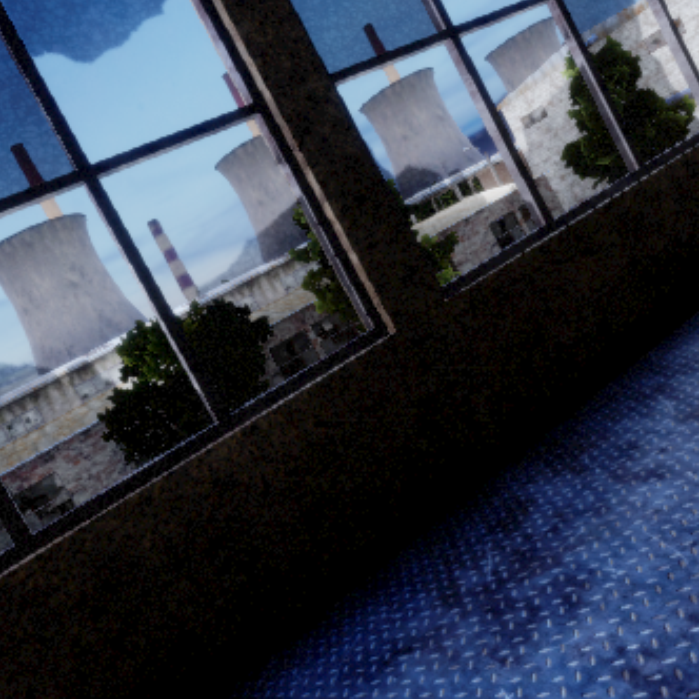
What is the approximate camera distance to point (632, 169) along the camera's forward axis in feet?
14.4

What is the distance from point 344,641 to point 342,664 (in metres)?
0.15

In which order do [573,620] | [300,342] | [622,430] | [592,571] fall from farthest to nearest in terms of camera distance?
[300,342]
[622,430]
[592,571]
[573,620]

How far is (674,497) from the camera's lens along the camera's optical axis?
255 cm

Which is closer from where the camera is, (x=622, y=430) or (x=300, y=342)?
(x=622, y=430)

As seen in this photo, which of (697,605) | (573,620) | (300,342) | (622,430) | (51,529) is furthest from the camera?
(300,342)

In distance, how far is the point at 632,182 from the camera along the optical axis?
431 centimetres

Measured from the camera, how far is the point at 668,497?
2.57 metres

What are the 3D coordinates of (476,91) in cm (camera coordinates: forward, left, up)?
(388, -75, 152)

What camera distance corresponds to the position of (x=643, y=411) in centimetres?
337

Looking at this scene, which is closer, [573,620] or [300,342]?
[573,620]

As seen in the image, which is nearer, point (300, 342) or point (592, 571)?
point (592, 571)

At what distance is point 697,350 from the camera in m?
3.74

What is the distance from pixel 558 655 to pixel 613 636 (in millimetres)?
172

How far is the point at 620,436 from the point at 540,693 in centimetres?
156

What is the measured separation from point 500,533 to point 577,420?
102 cm

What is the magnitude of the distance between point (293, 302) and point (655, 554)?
26864mm

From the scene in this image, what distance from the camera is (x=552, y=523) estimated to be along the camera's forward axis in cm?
283

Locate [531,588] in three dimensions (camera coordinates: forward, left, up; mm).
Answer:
(2484, -656, -852)

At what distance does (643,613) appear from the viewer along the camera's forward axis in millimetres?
2077

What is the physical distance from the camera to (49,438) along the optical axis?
23753 mm

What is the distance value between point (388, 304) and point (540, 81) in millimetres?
54667

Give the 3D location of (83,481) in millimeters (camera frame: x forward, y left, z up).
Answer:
(22552, 8815, -4294)
